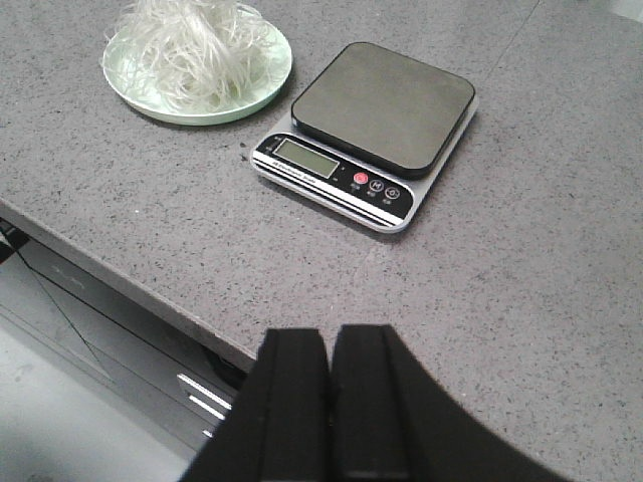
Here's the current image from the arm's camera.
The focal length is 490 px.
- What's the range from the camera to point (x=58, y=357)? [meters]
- Somewhere near 1.146 meters.
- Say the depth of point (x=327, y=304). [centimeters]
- Somewhere near 36.4 centimeters.
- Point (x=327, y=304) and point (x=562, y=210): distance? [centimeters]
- About 23.2 centimeters apart.
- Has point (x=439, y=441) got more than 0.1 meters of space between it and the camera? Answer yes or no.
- no
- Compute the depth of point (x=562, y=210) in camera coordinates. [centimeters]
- 43.7 centimeters.
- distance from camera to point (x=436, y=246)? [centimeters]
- Close to 40.3 centimeters.
